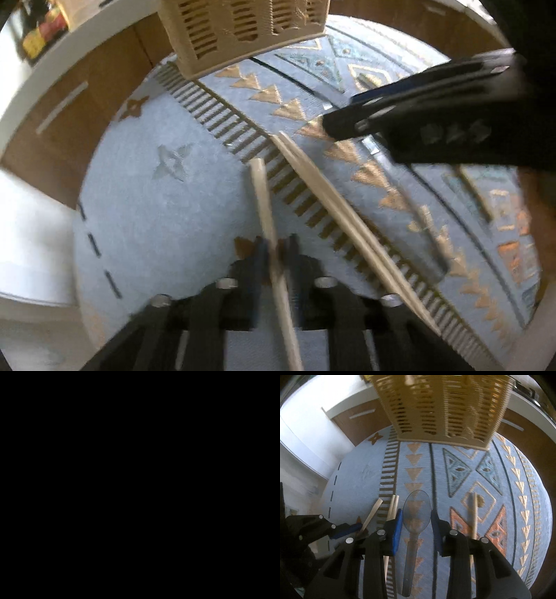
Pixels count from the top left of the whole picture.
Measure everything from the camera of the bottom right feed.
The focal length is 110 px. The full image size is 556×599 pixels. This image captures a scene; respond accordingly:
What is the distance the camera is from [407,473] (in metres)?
0.17

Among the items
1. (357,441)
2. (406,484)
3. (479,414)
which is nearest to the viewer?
(479,414)

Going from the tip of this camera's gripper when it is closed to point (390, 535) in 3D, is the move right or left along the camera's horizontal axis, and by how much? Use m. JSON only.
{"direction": "left", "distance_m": 0.022}

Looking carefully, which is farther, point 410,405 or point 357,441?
point 357,441

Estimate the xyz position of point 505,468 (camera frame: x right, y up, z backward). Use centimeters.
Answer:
(15.5, 3.3, -13.7)

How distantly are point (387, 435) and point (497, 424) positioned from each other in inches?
8.57

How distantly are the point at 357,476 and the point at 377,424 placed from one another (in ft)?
0.88

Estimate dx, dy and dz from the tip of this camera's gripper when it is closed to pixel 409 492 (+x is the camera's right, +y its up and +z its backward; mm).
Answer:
(-12, 28, -27)

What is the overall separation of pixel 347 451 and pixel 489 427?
645 millimetres

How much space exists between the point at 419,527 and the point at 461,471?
0.333 ft

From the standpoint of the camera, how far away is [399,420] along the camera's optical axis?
0.497 ft

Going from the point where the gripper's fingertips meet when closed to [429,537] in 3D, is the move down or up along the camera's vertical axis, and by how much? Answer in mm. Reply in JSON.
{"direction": "down", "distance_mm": 30}

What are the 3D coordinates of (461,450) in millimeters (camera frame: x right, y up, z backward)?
(76, 64, -165)

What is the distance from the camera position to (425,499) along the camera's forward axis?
147mm

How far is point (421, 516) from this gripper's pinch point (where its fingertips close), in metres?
0.006

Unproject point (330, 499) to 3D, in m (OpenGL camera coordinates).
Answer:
(-0.207, -0.030, -0.189)

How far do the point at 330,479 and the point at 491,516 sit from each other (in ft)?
1.18

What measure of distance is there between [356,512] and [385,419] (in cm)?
32.2

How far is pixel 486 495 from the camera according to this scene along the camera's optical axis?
13.2cm

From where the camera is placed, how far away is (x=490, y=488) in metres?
0.13

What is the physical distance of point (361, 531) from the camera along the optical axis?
0.15 meters

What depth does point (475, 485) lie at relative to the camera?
0.461 feet

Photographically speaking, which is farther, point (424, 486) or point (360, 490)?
point (360, 490)

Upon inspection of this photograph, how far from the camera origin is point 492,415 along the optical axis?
89 mm

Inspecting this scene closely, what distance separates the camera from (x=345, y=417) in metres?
0.30

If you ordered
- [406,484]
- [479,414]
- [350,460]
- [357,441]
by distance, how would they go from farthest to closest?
[357,441], [350,460], [406,484], [479,414]

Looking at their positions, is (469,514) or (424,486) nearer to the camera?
(469,514)
